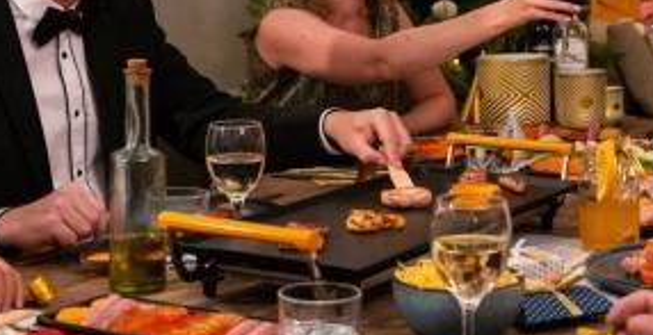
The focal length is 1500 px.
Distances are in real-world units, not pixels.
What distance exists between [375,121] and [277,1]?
167cm

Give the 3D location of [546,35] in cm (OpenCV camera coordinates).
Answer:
(67, -41, 461)

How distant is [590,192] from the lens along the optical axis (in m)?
2.50

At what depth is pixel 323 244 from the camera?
215 cm

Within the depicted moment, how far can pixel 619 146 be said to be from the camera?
8.45ft

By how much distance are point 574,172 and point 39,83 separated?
1.10m

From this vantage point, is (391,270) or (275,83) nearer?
(391,270)

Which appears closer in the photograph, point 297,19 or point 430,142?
point 430,142

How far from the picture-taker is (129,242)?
7.35 ft

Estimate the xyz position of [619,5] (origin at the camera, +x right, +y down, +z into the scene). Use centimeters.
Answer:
(61, -34, 313)

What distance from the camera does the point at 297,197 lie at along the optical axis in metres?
2.96

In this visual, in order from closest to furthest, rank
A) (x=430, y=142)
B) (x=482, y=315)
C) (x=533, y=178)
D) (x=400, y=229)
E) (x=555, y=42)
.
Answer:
(x=482, y=315) < (x=400, y=229) < (x=533, y=178) < (x=430, y=142) < (x=555, y=42)

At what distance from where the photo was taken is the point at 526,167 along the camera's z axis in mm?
3010

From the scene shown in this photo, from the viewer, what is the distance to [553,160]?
3.10m

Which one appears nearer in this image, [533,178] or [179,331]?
[179,331]

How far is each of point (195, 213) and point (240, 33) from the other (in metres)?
3.63

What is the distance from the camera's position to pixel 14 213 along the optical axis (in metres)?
2.55

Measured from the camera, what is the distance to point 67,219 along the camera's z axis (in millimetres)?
2469

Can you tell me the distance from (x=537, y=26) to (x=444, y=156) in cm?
172

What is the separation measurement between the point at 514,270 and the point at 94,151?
123 cm

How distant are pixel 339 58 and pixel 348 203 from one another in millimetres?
1576

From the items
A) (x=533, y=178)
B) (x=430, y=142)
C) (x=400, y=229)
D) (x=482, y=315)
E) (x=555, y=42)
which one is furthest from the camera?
(x=555, y=42)

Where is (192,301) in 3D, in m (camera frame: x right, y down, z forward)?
(-0.20, 0.20, 2.20)
